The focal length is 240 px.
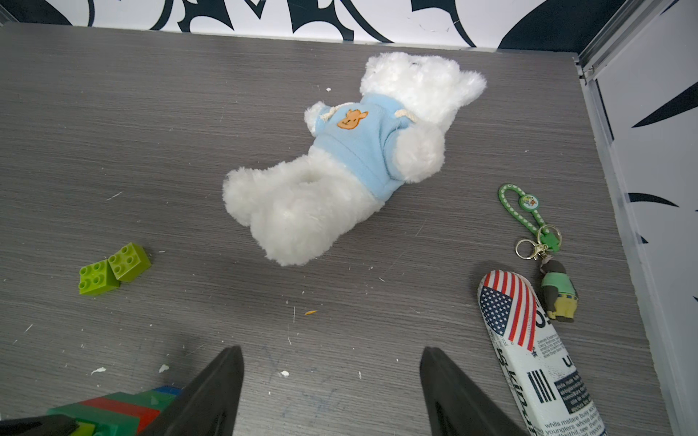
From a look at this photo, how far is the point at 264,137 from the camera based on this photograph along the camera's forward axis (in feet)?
1.260

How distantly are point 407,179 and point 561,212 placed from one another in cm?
23.6

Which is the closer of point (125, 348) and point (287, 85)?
point (125, 348)

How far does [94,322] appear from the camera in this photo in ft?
0.979

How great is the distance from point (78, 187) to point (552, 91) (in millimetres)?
754

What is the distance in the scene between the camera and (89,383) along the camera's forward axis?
275mm

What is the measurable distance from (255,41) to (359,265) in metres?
0.451

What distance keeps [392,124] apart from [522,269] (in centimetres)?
22.3

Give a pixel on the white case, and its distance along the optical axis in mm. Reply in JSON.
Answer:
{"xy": [543, 376], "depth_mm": 224}

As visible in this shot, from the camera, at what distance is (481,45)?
0.448m

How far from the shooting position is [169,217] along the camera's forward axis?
34.4 cm

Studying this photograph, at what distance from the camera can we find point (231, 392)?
0.085 meters

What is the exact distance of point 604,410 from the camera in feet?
0.781

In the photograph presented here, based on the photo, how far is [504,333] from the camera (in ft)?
0.790

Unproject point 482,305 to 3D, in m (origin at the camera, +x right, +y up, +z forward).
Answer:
(0.155, -0.085, 0.259)

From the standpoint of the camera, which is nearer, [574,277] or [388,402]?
[388,402]

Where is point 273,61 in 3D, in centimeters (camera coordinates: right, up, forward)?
(-11.5, 27.1, 44.9)

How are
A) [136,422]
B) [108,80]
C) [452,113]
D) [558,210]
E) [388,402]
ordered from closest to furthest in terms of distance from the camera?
1. [136,422]
2. [388,402]
3. [452,113]
4. [558,210]
5. [108,80]
